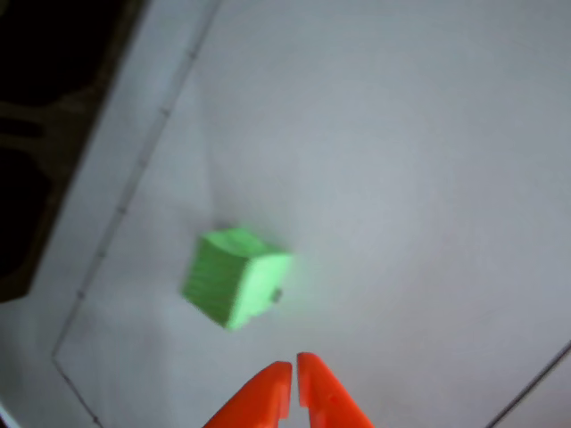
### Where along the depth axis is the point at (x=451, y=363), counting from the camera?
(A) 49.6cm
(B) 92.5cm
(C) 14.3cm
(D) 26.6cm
C

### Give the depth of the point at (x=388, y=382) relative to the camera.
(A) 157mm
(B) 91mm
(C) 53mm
A

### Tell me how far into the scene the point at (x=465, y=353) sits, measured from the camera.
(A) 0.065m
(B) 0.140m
B

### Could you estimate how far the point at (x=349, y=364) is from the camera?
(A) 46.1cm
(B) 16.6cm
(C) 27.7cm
B

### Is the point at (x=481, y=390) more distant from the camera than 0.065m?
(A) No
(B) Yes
B

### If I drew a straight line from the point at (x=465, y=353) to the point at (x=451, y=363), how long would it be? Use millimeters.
8mm.

